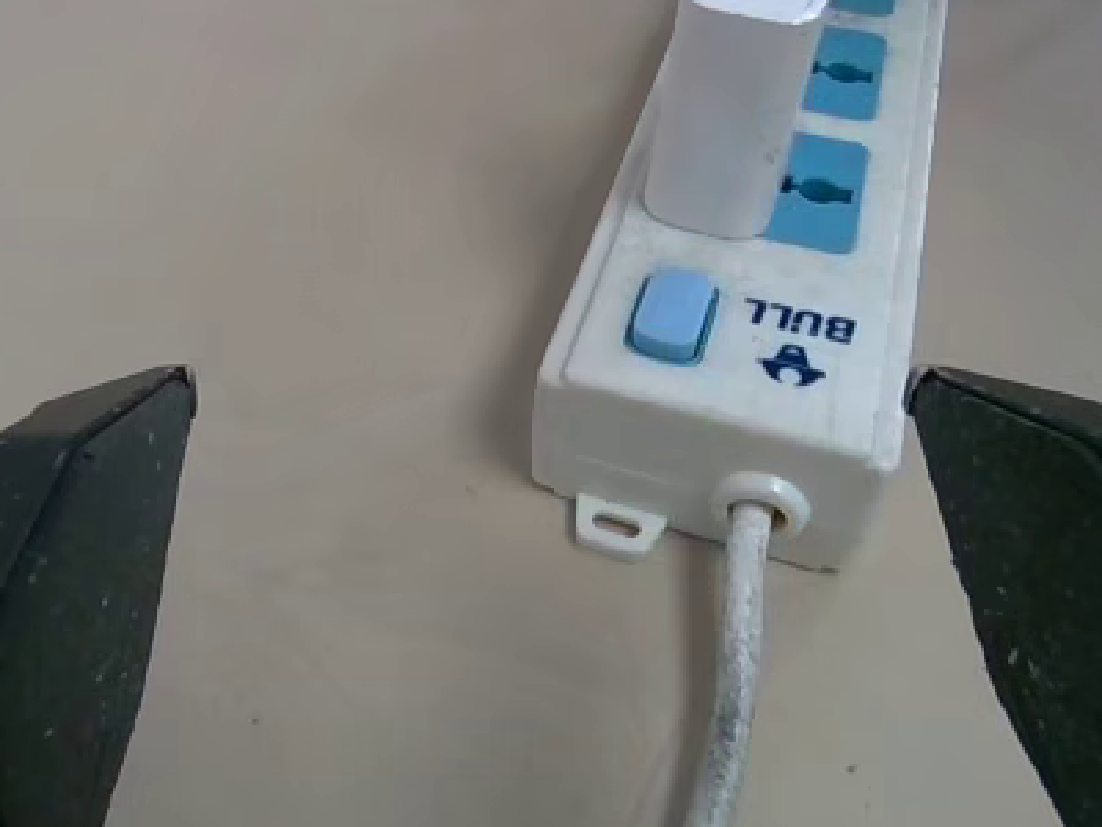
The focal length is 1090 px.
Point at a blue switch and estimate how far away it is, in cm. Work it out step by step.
Pixel: (665, 321)
Opposite edges: (635, 306), (710, 325)
Span in pixels = √((710 − 635)² + (325 − 306)²) = 77 px
Real span ≈ 1.2 cm
Distance = focal length × real span ÷ span in pixels = 1090 × 1.2 ÷ 77 = 17.0 cm
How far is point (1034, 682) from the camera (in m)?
0.082
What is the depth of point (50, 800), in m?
0.068
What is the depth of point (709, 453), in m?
0.171
